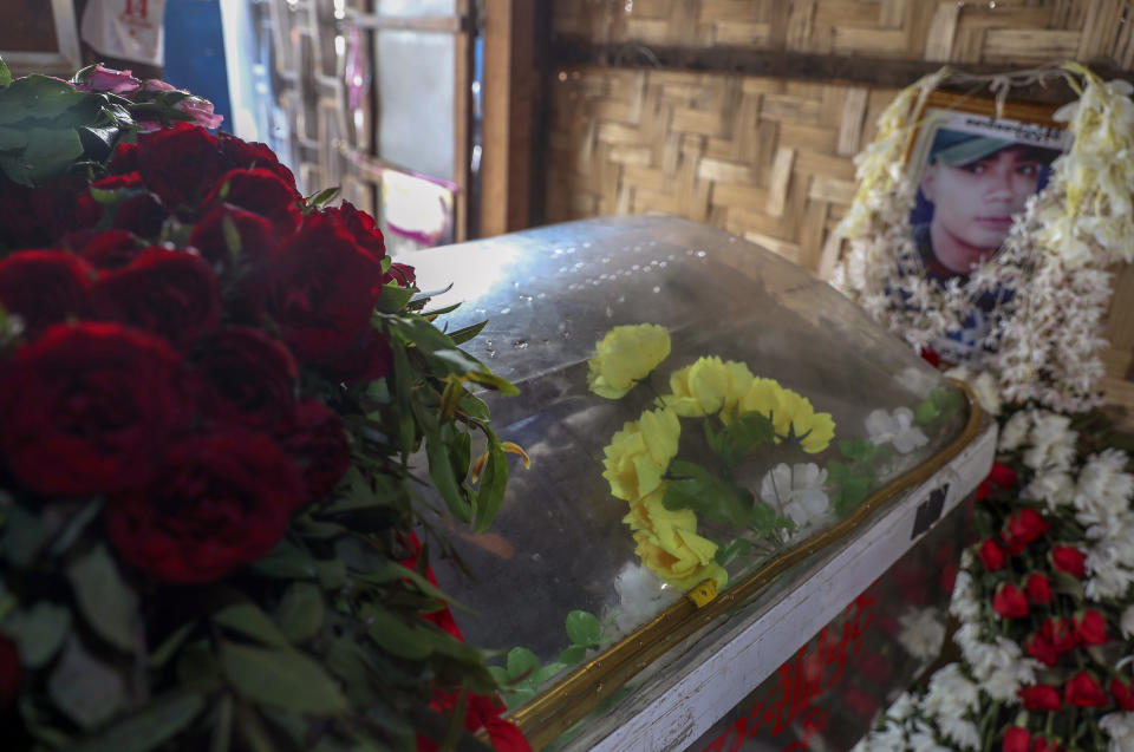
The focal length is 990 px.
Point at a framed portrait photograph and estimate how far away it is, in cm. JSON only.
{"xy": [976, 177], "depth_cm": 161.3}
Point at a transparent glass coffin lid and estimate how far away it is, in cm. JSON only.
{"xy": [673, 435], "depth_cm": 94.9}
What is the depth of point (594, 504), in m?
0.939
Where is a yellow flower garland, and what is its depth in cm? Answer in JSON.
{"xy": [659, 449], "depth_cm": 93.6}
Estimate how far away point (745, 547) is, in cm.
97.1
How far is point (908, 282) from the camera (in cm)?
170.3
